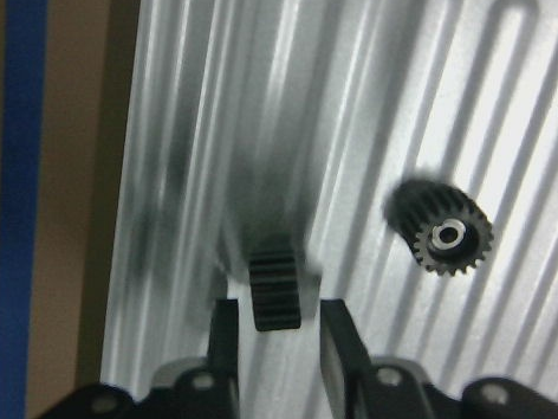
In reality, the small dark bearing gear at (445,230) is 2.8 cm wide.
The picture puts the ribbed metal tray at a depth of 13.6 cm.
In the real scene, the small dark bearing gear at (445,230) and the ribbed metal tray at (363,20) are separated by 5.9 cm, point to point.
